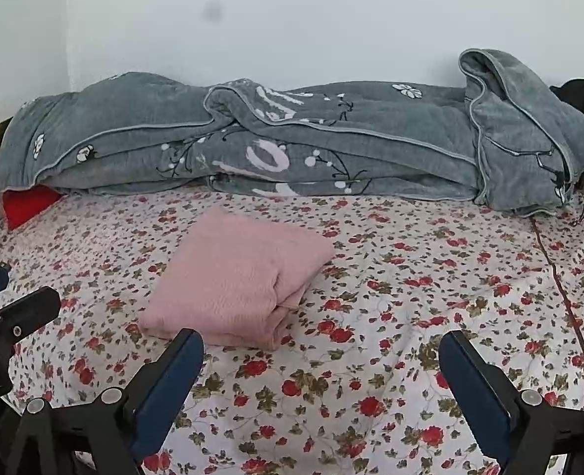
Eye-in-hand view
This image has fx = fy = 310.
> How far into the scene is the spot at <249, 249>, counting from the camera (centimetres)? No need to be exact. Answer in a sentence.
Looking through the camera, the spot at <249, 249> is about 41 centimetres away.
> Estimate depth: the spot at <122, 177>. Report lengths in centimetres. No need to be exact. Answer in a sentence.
Seen from the camera, the spot at <122, 177> lies at a depth of 71 centimetres.
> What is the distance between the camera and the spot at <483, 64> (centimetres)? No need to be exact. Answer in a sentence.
The range from the camera to the spot at <483, 64> is 53 centimetres.
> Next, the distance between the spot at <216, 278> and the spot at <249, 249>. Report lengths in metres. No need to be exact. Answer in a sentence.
Measured in 3D, the distance from the spot at <216, 278> to the spot at <249, 249> is 0.08 metres.
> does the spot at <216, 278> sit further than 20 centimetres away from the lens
Yes.
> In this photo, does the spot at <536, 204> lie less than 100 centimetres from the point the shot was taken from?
Yes.
